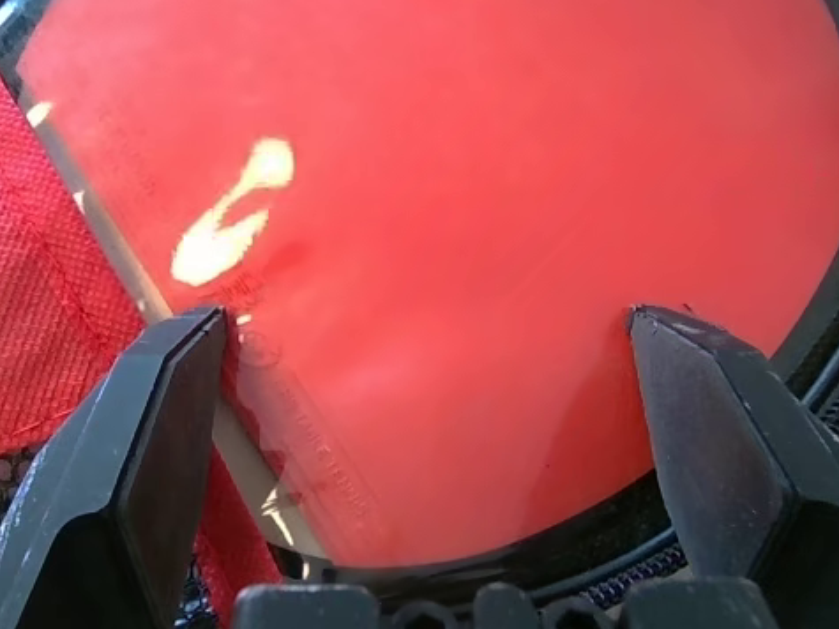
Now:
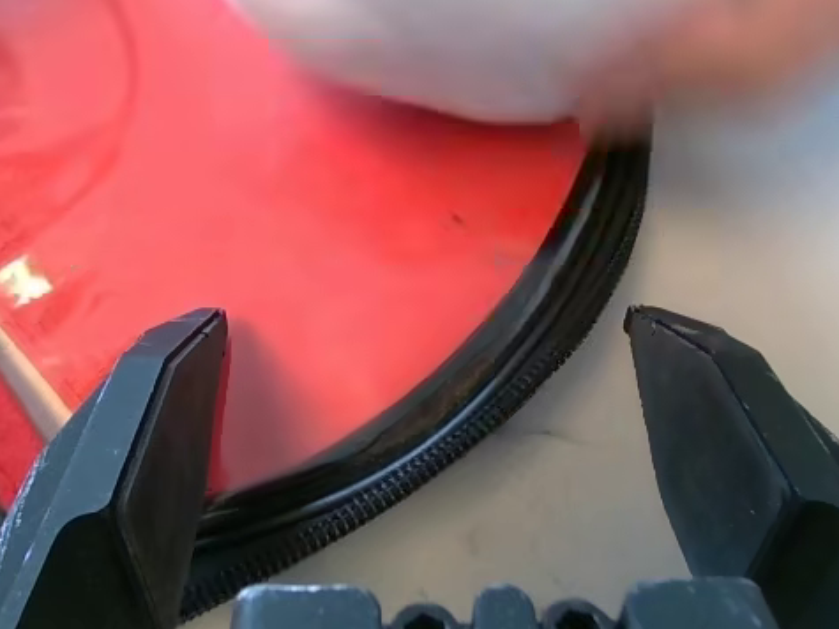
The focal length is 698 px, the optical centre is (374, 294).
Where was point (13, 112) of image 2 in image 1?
[208, 56]
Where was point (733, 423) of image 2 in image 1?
on the gripper
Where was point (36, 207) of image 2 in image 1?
[224, 168]
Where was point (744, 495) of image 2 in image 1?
on the gripper
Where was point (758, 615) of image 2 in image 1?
on the gripper
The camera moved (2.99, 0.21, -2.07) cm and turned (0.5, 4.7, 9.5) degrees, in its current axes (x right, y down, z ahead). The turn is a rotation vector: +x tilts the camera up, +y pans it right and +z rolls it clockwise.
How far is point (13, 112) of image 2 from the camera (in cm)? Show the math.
Match in image 1: (208, 56)
Lens distortion: small
Corrected for the turn = (208, 56) rotated by (-0.5, -4.7, -9.5) degrees = (109, 93)
Shift in x = 109 - 13 = 96 px
Pixels from centre = 109 - 374 = -265 px
Depth = (focal length * move right - pixels from centre * move ahead) / shift = (698 * 2.99 - (-265) * (-2.07)) / 96 = (2087.02 - 548.55) / 96 = 1538.47 / 96 = 16.0 cm
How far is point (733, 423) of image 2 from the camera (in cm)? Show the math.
Match in image 1: it moves with the camera, so can't triangulate
Estimated depth ~ 8.5 cm
